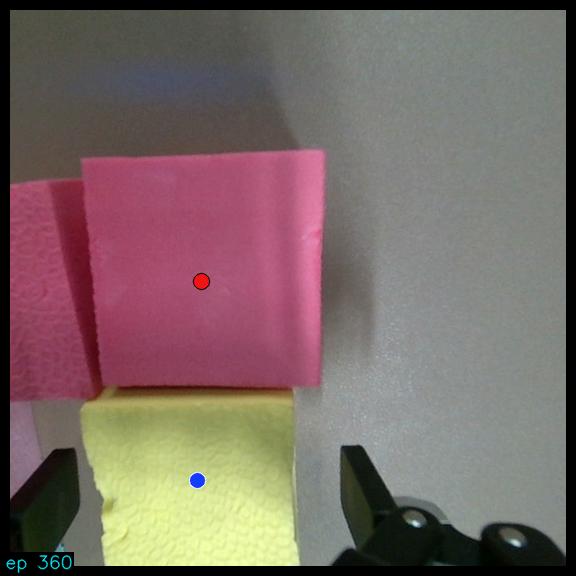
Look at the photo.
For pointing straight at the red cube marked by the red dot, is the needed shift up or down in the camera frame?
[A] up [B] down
[A]
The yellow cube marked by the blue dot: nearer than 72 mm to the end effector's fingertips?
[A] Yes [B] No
[A]
